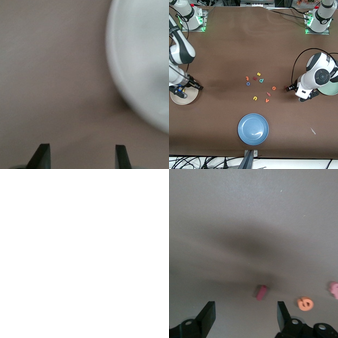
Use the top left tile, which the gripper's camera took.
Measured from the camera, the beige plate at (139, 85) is 0.21 m away.
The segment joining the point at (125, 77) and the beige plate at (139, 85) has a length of 0.02 m.
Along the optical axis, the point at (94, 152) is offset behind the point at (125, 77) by 0.06 m.
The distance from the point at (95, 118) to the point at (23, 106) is 0.09 m.
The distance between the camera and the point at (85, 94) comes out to 0.23 m.
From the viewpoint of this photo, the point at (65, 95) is 0.24 m away.
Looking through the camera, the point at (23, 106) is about 0.25 m away.
